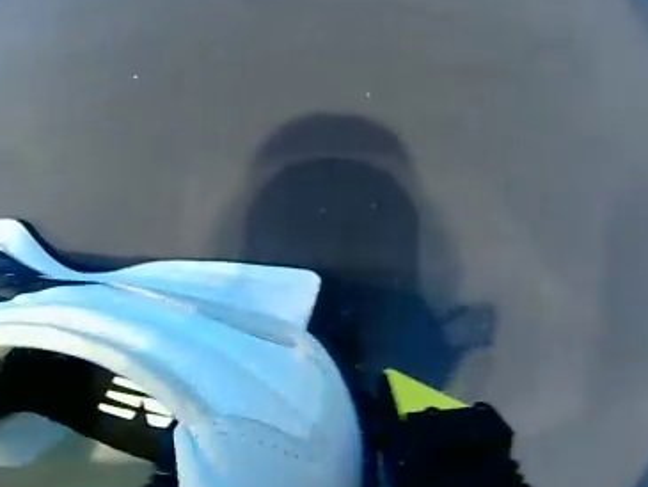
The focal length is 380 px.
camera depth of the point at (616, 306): 14.8 centimetres
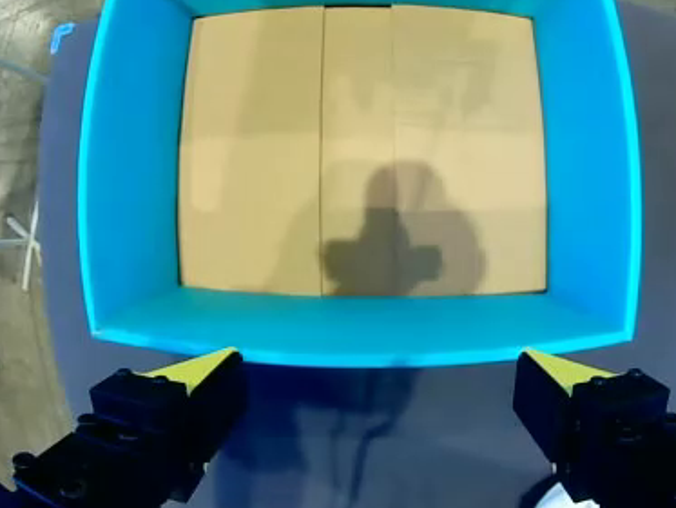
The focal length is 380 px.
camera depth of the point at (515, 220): 32.3 centimetres
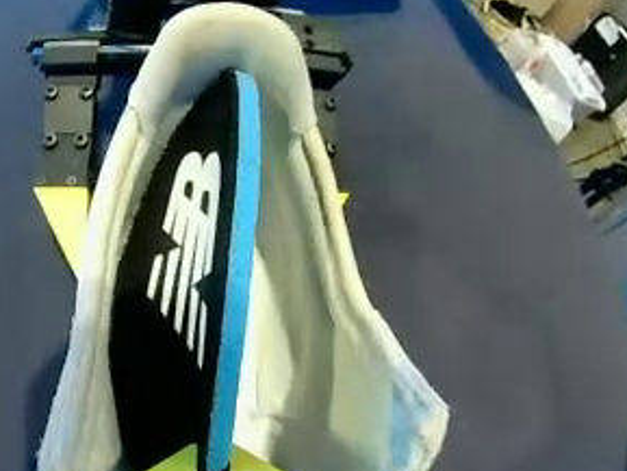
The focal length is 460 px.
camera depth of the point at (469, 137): 32.6 centimetres
